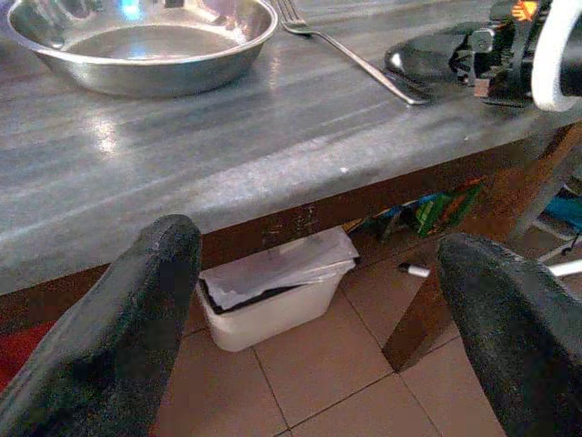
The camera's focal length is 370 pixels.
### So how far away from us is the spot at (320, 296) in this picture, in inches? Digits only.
32.4

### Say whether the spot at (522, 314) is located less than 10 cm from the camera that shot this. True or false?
True

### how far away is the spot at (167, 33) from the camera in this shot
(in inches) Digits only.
10.4

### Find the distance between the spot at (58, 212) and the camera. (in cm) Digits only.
14.9

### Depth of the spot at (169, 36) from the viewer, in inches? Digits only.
10.3

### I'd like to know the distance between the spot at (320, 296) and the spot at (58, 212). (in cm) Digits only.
71.3

